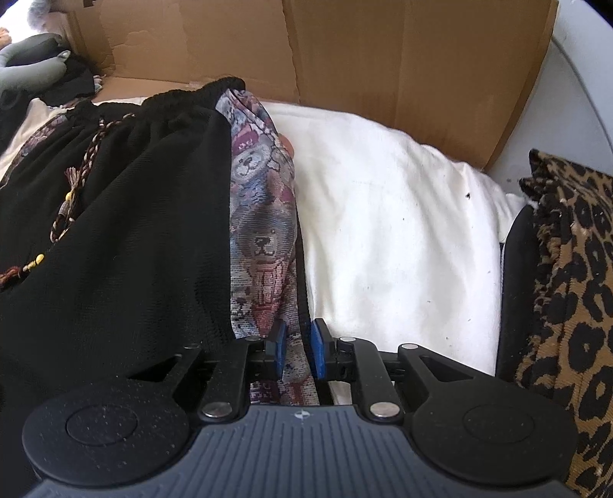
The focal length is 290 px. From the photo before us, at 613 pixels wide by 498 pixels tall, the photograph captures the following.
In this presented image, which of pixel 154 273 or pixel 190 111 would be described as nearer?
pixel 154 273

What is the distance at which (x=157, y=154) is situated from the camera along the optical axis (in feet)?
0.692

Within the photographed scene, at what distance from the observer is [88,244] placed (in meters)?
0.163

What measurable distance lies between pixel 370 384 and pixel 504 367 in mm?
114

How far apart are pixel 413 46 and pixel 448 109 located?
6.9 cm

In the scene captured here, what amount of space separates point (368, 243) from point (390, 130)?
0.420 feet

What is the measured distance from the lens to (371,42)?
0.198 meters

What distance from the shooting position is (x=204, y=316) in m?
0.147

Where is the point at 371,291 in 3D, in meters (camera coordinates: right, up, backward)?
(0.039, -0.019, -0.167)

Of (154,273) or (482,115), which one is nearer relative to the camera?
(154,273)

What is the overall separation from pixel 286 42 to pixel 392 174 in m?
0.194

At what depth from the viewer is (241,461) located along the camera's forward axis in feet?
0.136

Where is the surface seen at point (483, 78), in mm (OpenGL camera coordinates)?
(149, 152, -167)

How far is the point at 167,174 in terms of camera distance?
202mm

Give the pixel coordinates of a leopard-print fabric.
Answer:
[567,291]

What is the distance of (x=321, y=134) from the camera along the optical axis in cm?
24.6

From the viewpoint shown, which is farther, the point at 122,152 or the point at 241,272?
the point at 122,152

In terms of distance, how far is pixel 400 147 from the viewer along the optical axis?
22.2cm
